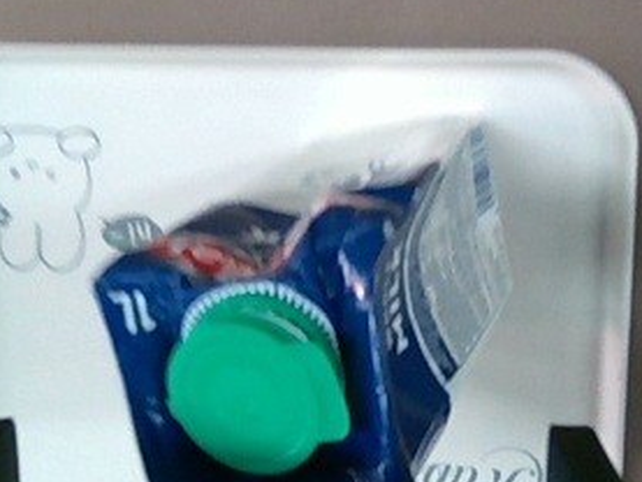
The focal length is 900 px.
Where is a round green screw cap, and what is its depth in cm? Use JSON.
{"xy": [256, 383], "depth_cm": 17.5}
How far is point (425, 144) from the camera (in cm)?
34.9
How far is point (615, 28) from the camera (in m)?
0.332
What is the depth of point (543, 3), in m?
0.336
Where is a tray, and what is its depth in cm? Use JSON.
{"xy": [130, 135], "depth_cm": 37.9}
